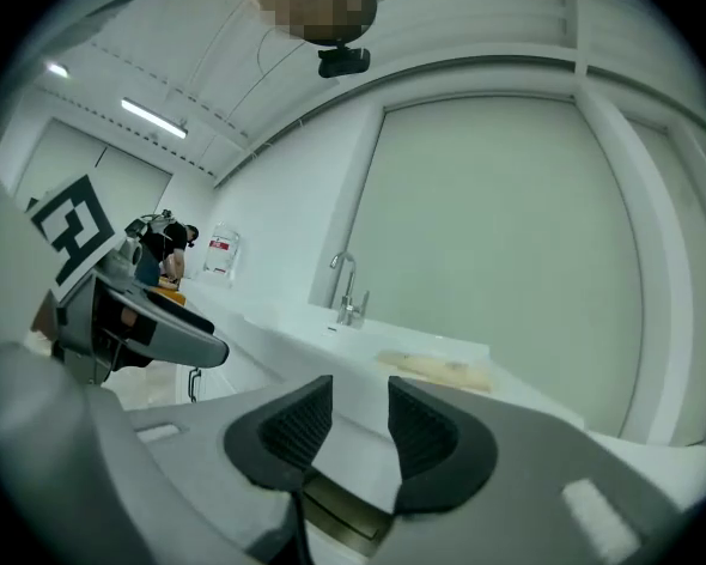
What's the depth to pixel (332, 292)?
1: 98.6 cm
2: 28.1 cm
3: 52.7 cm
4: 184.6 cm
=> 1
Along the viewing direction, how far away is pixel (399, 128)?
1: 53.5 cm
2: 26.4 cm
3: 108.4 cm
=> 3
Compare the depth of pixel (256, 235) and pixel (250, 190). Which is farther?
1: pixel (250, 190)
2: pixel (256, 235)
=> 1
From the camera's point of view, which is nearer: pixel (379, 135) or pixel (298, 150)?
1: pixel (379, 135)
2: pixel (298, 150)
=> 1
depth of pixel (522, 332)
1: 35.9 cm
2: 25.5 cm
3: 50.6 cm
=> 3
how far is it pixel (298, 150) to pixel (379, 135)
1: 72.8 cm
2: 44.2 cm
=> 1
